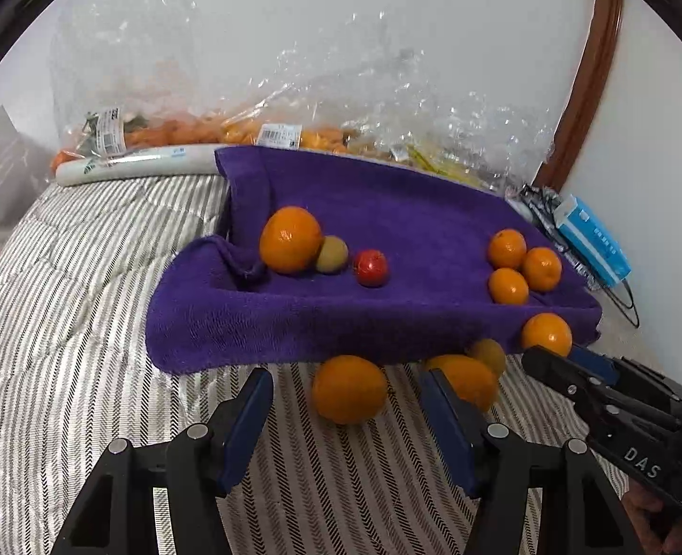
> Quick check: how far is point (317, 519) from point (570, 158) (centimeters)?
Roughly 82.4cm
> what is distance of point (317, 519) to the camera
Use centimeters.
Roughly 8.8cm
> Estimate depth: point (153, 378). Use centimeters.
Roughly 11.7cm
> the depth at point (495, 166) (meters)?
Roughly 0.335m
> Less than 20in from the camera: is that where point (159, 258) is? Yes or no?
Yes
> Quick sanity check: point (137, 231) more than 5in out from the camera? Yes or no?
Yes
